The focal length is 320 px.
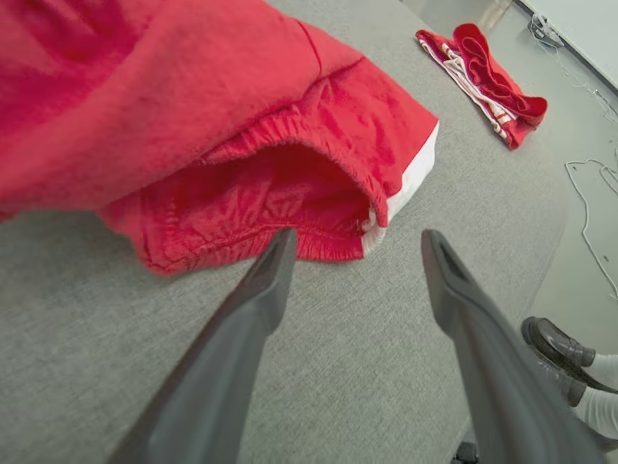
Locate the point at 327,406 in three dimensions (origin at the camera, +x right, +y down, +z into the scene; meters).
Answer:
(0.009, 0.079, 0.144)

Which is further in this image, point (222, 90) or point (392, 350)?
point (392, 350)

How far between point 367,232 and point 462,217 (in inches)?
4.73

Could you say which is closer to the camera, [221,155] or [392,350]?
[221,155]

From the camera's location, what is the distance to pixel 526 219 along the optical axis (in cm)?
28.9

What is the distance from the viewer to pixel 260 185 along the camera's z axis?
141 millimetres

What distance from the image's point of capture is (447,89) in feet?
1.116

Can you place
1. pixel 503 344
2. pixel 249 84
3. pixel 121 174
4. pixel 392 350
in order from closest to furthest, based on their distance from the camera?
pixel 503 344
pixel 121 174
pixel 249 84
pixel 392 350

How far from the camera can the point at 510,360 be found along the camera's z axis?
0.190ft

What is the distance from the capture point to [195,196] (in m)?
0.126

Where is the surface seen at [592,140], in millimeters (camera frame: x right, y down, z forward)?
(1658, -538, 1604)

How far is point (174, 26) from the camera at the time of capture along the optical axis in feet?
0.282

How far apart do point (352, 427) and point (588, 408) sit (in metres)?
0.683

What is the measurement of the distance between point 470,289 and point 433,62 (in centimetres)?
38.6

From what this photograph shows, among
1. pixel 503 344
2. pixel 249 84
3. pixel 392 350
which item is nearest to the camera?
pixel 503 344

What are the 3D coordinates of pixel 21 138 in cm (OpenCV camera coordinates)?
(-6.2, -2.0, 7.2)

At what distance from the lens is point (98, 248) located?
13.4 cm

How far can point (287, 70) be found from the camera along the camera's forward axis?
0.122m

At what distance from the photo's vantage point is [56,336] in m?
0.117

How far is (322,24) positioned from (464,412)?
343 millimetres

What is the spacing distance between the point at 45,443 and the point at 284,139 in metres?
0.125

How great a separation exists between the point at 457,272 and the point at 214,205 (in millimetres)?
95

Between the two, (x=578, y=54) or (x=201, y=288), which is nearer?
(x=201, y=288)
